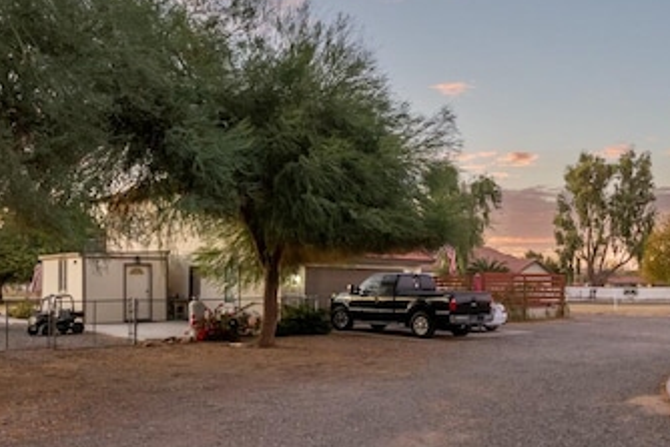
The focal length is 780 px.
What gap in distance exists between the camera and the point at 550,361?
16.8 metres

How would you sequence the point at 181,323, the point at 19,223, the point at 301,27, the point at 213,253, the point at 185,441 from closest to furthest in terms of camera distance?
the point at 185,441, the point at 19,223, the point at 301,27, the point at 213,253, the point at 181,323

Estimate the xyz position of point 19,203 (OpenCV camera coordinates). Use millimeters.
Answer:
(-4799, -317, 12708)

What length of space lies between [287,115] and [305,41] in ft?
6.88

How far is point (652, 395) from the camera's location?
11.8 meters

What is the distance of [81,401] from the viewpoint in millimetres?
12707

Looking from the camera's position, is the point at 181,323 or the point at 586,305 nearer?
the point at 181,323

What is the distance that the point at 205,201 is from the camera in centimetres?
1640

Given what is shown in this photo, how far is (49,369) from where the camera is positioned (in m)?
16.8

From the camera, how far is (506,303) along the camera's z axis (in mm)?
32327

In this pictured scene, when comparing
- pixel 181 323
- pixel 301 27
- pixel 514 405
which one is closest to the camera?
pixel 514 405

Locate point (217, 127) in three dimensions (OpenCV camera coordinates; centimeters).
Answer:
(-248, -208, 1723)

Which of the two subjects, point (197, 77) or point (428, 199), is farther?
point (428, 199)

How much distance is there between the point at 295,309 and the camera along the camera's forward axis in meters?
25.1

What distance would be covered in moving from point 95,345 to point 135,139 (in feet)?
25.9

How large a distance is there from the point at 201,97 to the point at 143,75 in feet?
8.97

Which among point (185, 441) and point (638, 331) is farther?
point (638, 331)

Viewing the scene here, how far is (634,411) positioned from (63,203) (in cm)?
950

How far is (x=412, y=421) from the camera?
1013 centimetres

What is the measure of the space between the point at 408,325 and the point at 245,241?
562 centimetres

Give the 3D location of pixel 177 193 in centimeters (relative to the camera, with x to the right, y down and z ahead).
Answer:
(-333, -65, 1737)

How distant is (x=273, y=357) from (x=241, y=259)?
18.3 feet

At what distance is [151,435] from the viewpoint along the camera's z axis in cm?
978
